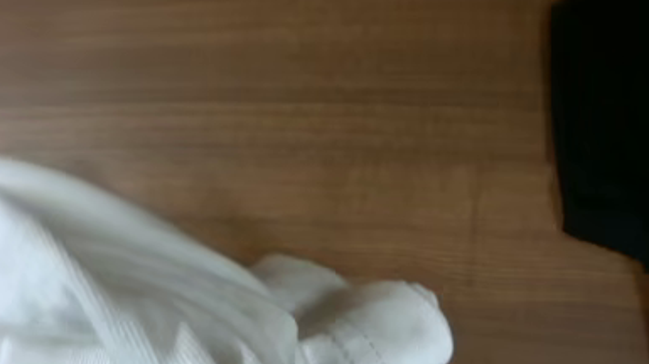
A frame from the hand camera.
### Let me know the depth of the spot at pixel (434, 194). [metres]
I'd estimate 0.422 m.

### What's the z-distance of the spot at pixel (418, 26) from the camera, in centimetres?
45.6 cm or so.

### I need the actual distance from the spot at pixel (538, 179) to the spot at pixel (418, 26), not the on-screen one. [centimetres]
Straight line: 15.4 cm.

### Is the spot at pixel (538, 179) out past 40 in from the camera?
no

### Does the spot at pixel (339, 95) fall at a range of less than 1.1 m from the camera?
yes

